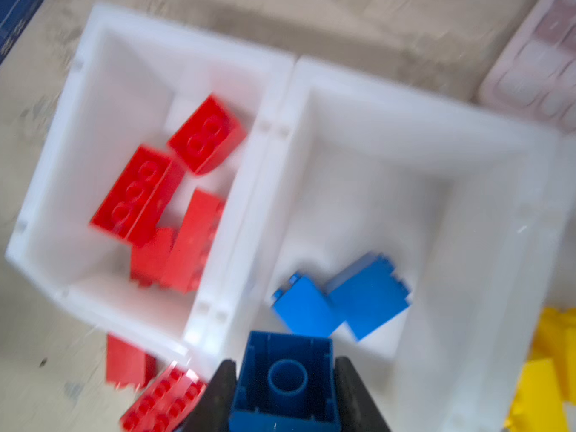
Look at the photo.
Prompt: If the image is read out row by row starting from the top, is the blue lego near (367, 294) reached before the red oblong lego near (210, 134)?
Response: No.

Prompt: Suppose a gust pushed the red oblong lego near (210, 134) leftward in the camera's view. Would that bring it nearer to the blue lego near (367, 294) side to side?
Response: No.

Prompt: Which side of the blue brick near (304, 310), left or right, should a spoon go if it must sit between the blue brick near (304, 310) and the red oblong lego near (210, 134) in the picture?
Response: Left.

